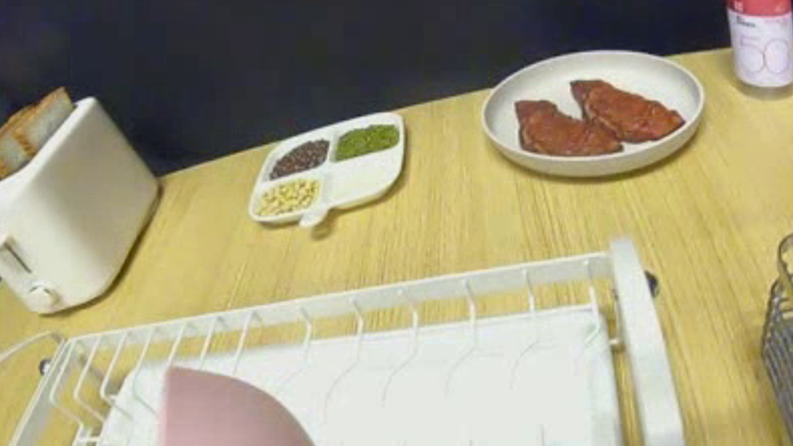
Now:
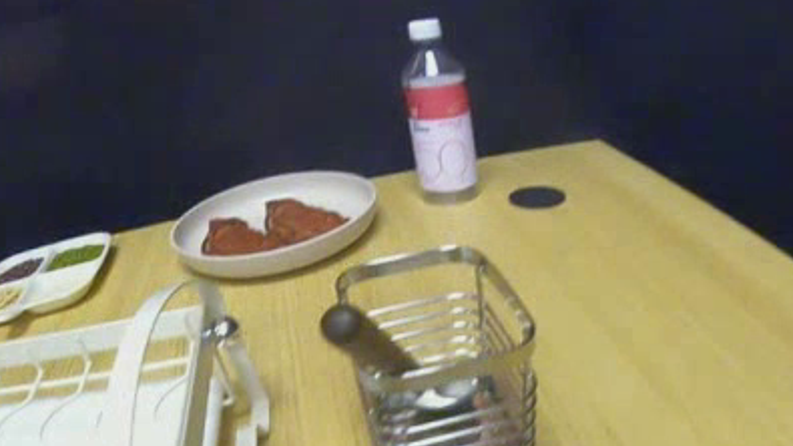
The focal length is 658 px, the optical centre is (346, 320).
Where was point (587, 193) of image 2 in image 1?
out of view
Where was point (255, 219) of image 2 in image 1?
[566, 103]
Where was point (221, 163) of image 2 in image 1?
[506, 35]
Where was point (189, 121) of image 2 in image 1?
out of view
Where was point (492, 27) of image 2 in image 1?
out of view
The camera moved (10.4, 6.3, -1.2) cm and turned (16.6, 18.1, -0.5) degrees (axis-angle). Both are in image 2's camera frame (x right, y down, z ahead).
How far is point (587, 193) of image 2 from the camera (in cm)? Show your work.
In image 1: out of view, so can't triangulate
Depth by eye ≈ 57.7 cm
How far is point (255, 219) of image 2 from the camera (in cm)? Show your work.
In image 1: (566, 103)
Lens distortion: too large to triangulate
Depth by eye ≈ 64.8 cm
